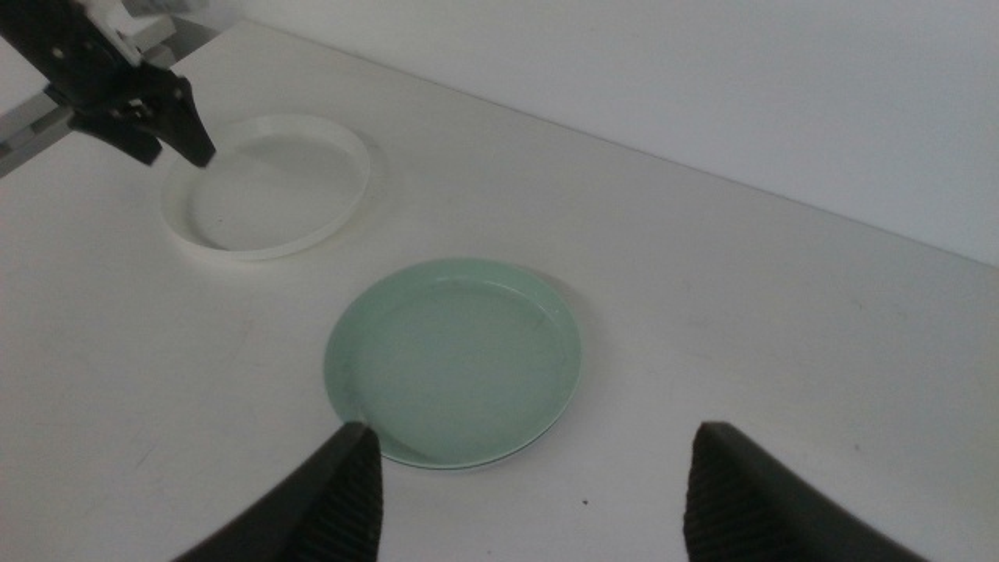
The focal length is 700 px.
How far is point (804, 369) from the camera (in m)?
0.503
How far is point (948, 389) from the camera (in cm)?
48.7
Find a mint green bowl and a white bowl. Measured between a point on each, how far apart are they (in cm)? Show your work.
Mint green bowl: at (453, 359), depth ≈ 51.9 cm
White bowl: at (275, 186), depth ≈ 65.4 cm
Difference in the image plane ≈ 22.5 cm
Depth difference = 65.4 - 51.9 = 13.5 cm
Total distance = √(difference in the image plane² + depth difference²) = √(22.5² + 13.5²) = 26.2 cm
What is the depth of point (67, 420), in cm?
50.7
